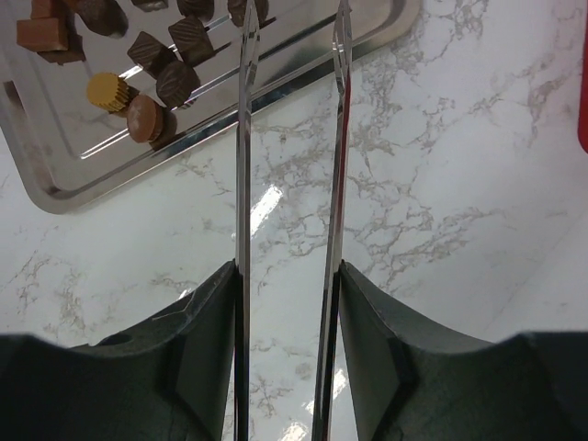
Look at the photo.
Need the closer of the spot at <147, 347> and the spot at <184, 197> to the camera.
(A) the spot at <147, 347>
(B) the spot at <184, 197>
Answer: A
Let me know the depth of the spot at <192, 338>.
(A) 79 mm
(B) 48 mm
Answer: A
Estimate how far the spot at <133, 304> lies from the spot at <84, 342> in the physical scene.
(A) 55 mm
(B) 30 mm
Answer: A
Camera distance of the spot at <133, 304>?
(A) 292 mm
(B) 158 mm
Answer: A
What's the distance from my viewpoint to the spot at <84, 342>?
(A) 71 mm
(B) 298 mm
(C) 146 mm
Answer: B
